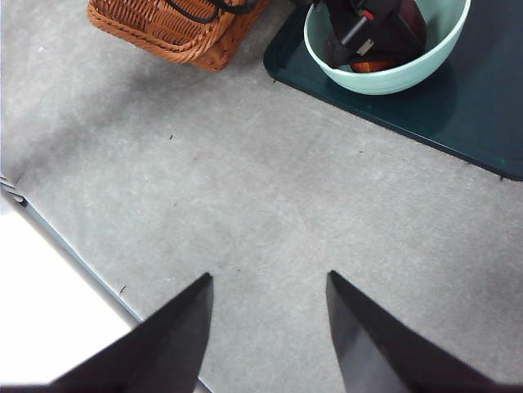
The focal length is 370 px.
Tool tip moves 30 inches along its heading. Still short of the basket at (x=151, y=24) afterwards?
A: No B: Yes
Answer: A
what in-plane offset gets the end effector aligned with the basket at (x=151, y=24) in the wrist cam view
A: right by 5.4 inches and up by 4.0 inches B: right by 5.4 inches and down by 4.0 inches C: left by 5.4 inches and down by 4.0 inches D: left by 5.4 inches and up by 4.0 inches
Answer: D
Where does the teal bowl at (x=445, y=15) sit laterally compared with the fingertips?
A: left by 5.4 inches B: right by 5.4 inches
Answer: B
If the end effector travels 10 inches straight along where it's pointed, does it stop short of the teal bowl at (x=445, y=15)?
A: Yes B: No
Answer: B
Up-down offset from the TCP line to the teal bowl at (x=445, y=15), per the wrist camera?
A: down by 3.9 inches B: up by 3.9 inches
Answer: B
